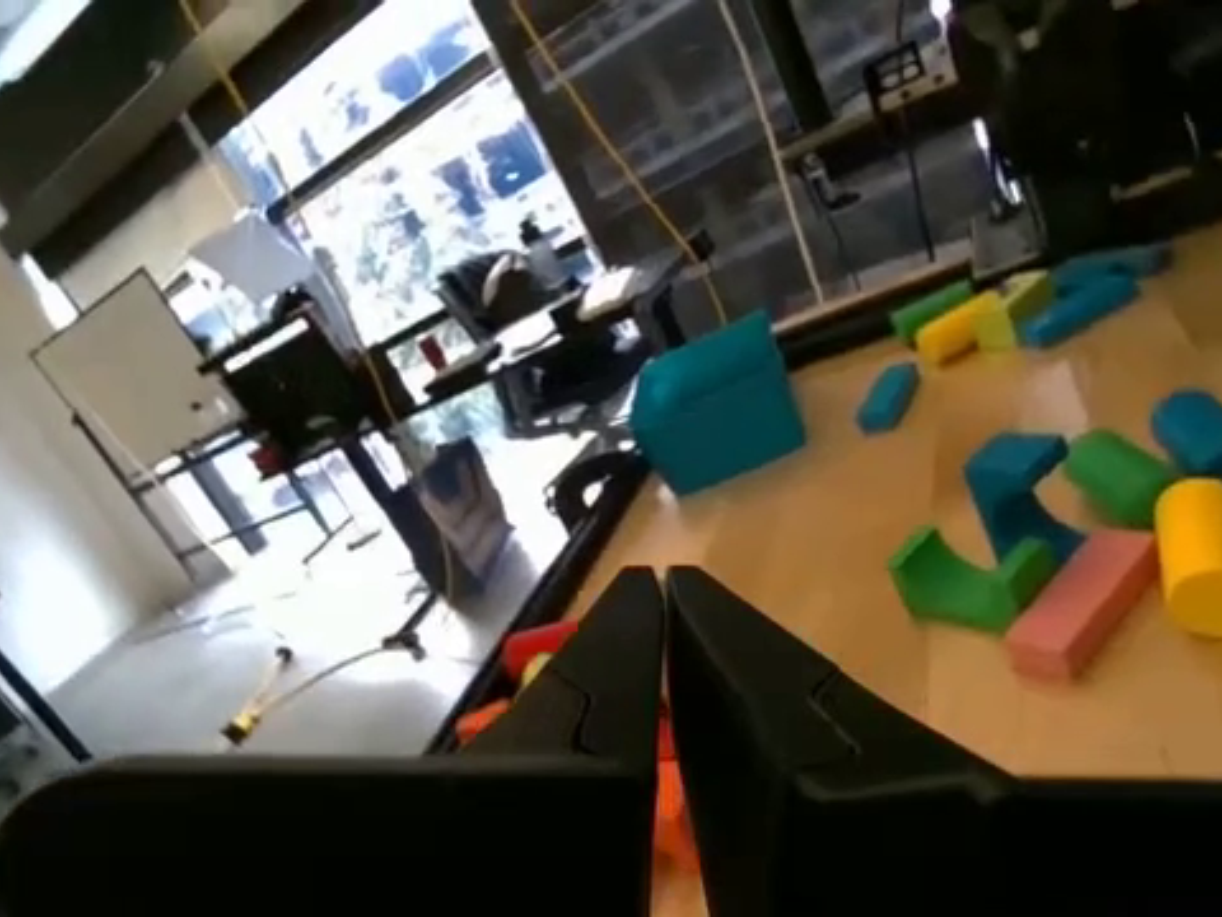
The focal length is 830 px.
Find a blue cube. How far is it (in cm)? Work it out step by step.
Position in the image: (719, 424)
Edges: (640, 443), (789, 375)
Span in pixels = sqrt((789 - 640)^2 + (443 - 375)^2) = 164 px
Actual span ≈ 11.6 cm
Distance = focal length * actual span / span in pixels = 830 * 11.6 / 164 = 58.7 cm
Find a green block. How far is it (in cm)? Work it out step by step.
Position in the image: (1121, 475)
Edges: (1094, 511), (1134, 446)
Span in pixels = sqrt((1134 - 1094)^2 + (511 - 446)^2) = 76 px
Actual span ≈ 3.3 cm
Distance = focal length * actual span / span in pixels = 830 * 3.3 / 76 = 36.0 cm
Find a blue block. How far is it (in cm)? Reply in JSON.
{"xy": [1210, 444], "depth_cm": 33.6}
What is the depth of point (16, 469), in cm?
427.0
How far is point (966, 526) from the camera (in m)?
0.42
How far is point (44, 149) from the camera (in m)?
4.18
